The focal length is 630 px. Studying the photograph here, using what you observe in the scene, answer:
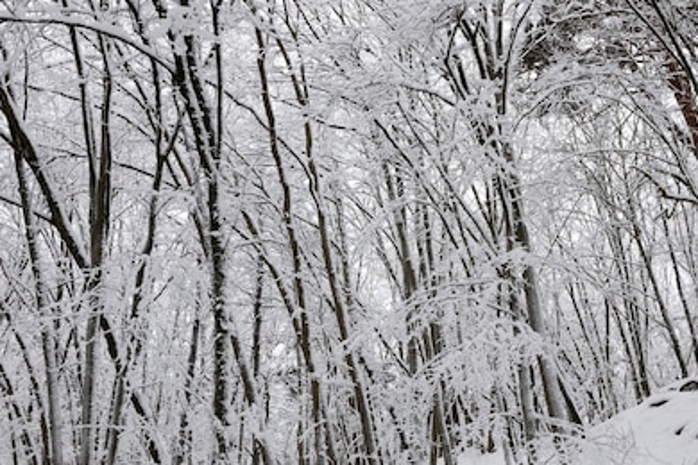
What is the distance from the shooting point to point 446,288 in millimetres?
5632

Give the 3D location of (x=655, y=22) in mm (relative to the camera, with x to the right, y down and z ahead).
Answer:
(3361, -2300, 6702)

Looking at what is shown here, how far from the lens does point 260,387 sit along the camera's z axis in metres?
11.1

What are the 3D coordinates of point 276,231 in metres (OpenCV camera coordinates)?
(-0.95, 0.00, 8.60)

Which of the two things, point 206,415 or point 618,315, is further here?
point 618,315

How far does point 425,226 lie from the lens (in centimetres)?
981

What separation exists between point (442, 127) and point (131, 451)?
18.6 ft

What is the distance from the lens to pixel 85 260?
5.02 meters

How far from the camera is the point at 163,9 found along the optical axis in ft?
14.0

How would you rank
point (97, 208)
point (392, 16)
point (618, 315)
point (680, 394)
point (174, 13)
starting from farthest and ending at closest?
point (618, 315), point (680, 394), point (392, 16), point (97, 208), point (174, 13)

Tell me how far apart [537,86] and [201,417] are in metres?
4.36

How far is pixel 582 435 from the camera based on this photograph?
497 centimetres

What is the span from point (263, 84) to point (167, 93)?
1.49 metres

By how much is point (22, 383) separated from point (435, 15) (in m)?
8.51

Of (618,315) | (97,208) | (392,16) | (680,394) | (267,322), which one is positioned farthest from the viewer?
(618,315)

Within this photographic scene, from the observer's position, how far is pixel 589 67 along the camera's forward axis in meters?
5.91

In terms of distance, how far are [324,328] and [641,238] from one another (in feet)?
25.4

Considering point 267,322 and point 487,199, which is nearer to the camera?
point 487,199

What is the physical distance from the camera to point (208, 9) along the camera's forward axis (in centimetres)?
470

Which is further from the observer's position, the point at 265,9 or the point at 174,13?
the point at 265,9

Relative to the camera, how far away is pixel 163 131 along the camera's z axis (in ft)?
17.9

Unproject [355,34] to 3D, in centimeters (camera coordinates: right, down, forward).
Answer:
(8, -185, 604)

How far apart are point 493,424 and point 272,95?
4339 mm
